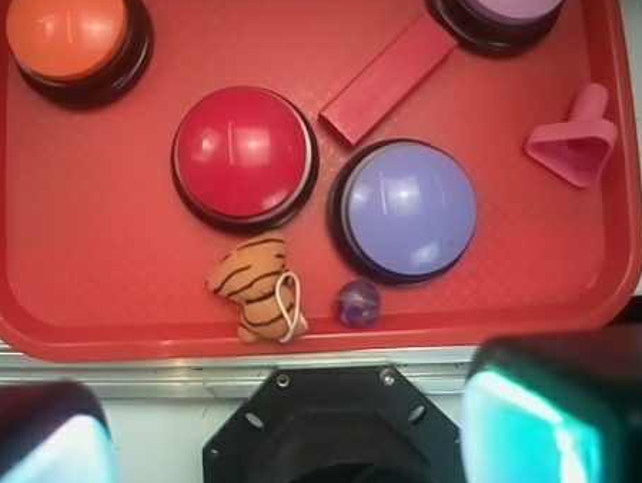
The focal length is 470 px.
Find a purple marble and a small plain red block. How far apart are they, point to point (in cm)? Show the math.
Purple marble: pixel (357, 302), depth ≈ 27.4 cm
Small plain red block: pixel (388, 79), depth ≈ 28.3 cm
Offset in the image plane ≈ 13.5 cm
Depth offset = 28.3 - 27.4 = 0.9 cm
Straight-line distance = √(offset in the image plane² + depth offset²) = √(13.5² + 0.9²) = 13.5 cm
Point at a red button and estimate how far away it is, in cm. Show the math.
Position in the image: (244, 150)
Edge pixels: (171, 157), (314, 157)
Span in the image = 314 - 171 = 143 px
Physical span ≈ 8.3 cm
Distance from the camera = focal length × physical span / span in the image = 470 × 8.3 / 143 = 27.3 cm
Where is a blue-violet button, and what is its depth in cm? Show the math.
Position in the image: (404, 210)
Edge pixels: (341, 173), (465, 248)
Span in the image = √((465 - 341)² + (248 - 173)²) = 145 px
Physical span ≈ 8.4 cm
Distance from the camera = focal length × physical span / span in the image = 470 × 8.4 / 145 = 27.2 cm
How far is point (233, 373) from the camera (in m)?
0.291
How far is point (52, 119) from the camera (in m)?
0.293
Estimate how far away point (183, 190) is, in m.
0.279
